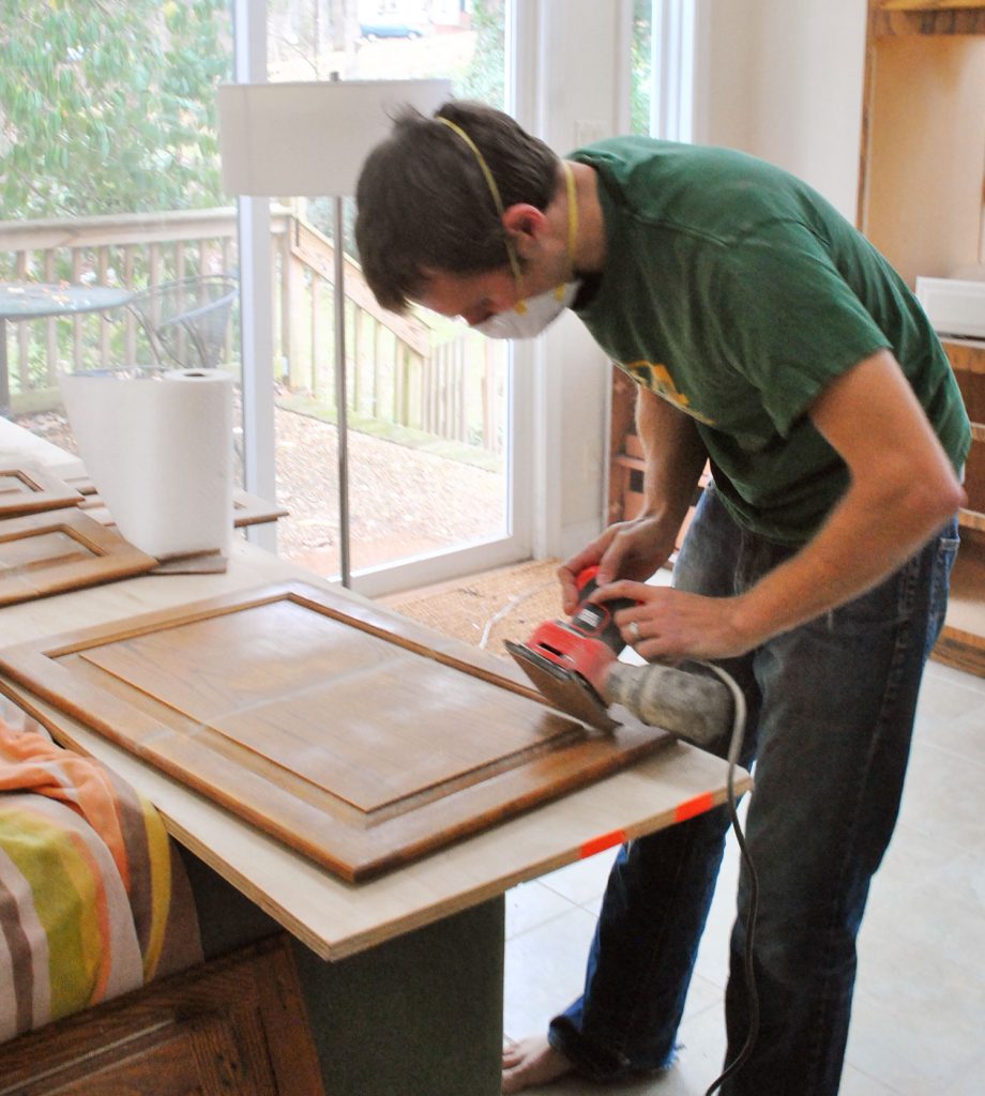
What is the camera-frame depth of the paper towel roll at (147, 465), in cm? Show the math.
Opposite edges: (162, 372), (162, 562)
Actual span across the view ≈ 25.0 cm
Apparent span = 562 − 372 = 190 px
Focal length ≈ 1310 px
Distance = focal length × actual span ÷ apparent span = 1310 × 25.0 ÷ 190 = 172.4 cm
